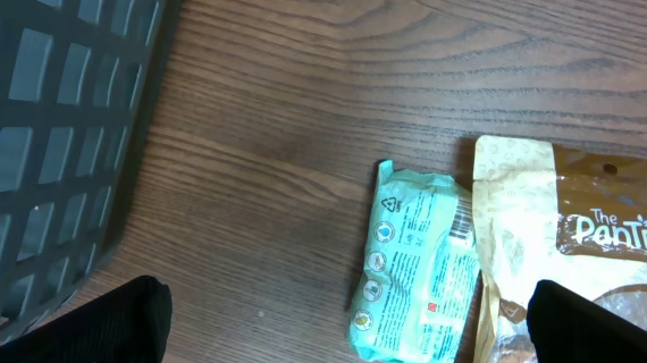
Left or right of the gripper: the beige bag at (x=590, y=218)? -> right
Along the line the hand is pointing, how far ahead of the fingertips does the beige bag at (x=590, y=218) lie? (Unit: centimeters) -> 9.5 cm
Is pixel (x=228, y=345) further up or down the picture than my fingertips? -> down
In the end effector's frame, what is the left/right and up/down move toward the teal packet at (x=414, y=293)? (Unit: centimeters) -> right: 4.4 cm / down: 9.7 cm
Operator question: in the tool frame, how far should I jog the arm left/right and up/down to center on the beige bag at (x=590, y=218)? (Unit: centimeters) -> right: 13.4 cm / down: 3.9 cm
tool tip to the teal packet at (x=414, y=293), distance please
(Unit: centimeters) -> 14.5 cm
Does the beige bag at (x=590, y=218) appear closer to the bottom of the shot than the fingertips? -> no
